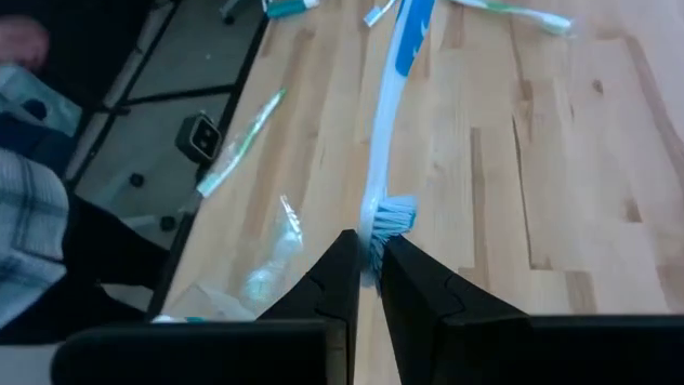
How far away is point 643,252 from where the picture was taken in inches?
10.97

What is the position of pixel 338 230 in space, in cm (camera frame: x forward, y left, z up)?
(36.7, 0.4, -4.0)

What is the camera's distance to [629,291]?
269 mm

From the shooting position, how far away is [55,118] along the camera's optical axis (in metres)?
1.971

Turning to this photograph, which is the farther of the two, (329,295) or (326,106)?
(326,106)

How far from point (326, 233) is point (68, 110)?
93.16 inches

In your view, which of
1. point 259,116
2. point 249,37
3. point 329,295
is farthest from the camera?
point 249,37

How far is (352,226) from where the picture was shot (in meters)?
0.365

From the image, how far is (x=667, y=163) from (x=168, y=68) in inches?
100.52

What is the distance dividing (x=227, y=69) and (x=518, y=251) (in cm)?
209.4

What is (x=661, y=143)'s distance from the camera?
31.6 centimetres

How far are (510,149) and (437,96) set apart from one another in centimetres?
10.9

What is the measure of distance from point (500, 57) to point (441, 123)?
0.117 meters

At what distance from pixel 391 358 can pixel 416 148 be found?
213 millimetres

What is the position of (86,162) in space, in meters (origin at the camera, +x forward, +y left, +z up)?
(2.023, 1.484, 0.173)

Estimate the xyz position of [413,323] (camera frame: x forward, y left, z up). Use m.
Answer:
(0.074, -0.015, -0.028)

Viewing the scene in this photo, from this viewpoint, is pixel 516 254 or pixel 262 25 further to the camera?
pixel 262 25

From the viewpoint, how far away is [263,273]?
1.205 feet

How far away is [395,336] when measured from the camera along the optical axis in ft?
0.289

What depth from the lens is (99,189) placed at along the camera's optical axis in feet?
6.099

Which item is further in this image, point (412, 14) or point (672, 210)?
point (672, 210)

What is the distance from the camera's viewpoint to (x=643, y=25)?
0.382 metres

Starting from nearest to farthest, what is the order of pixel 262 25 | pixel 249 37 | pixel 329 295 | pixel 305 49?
pixel 329 295 → pixel 305 49 → pixel 262 25 → pixel 249 37
